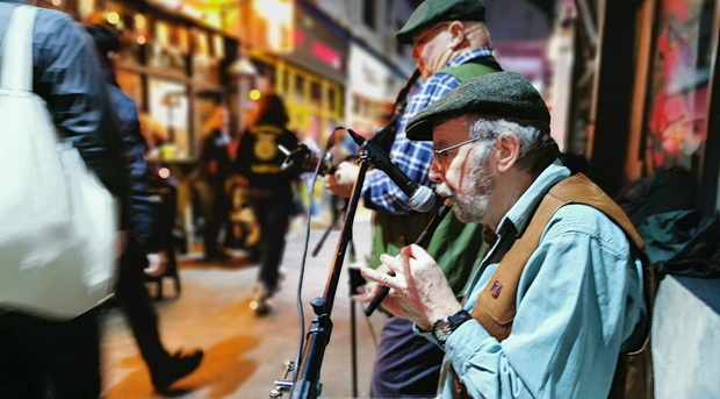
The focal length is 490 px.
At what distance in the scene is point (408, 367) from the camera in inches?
82.3

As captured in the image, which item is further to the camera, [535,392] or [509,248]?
[509,248]

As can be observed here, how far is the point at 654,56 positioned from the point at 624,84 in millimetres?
524

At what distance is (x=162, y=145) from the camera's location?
7703 millimetres

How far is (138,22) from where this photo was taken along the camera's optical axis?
7301 mm

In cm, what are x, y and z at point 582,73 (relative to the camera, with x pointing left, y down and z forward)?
(-377, -212, 823)

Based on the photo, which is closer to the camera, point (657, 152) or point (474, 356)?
point (474, 356)

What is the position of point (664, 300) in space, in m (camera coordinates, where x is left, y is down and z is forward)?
(-1.37, 0.45, 2.18)

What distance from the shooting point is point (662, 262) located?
2.22 metres

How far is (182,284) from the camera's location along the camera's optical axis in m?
5.45

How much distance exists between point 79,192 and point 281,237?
337 centimetres

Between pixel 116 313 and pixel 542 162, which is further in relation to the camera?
pixel 116 313

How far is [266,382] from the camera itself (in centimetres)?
329

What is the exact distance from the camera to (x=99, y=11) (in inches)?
253

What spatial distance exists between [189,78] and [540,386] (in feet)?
28.8

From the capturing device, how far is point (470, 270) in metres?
1.98

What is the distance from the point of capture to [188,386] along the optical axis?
126 inches

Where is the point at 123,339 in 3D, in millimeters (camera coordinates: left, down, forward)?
(1895, 1118, 3896)

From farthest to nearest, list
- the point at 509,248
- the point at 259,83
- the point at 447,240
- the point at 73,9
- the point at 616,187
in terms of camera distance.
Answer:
the point at 259,83 > the point at 73,9 > the point at 616,187 > the point at 447,240 > the point at 509,248

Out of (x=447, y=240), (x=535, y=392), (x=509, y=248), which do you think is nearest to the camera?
(x=535, y=392)

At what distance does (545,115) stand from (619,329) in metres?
0.54

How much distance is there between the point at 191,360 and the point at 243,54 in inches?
309

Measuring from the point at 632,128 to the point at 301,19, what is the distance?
31.3 feet
